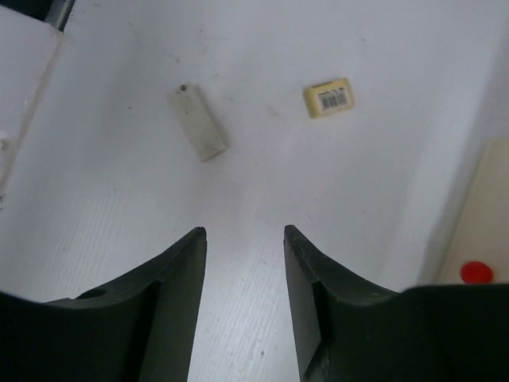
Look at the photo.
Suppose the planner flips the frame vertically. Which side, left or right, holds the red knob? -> Right
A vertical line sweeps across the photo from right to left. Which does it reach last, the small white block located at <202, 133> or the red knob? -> The small white block
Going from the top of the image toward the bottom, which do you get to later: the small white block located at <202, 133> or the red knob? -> The red knob
